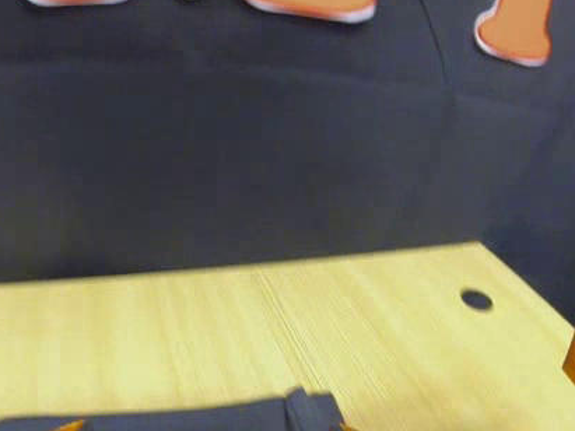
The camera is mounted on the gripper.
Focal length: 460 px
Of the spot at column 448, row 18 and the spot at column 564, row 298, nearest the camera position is the spot at column 448, row 18.
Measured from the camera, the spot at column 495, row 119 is 506 millimetres away.
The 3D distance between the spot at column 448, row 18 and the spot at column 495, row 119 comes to 154 millimetres.
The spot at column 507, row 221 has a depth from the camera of 616 millimetres.
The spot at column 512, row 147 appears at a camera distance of 532 millimetres.
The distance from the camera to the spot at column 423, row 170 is 549 millimetres.
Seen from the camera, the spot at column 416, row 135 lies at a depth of 517 millimetres.
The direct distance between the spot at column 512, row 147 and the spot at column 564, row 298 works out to 467 millimetres.
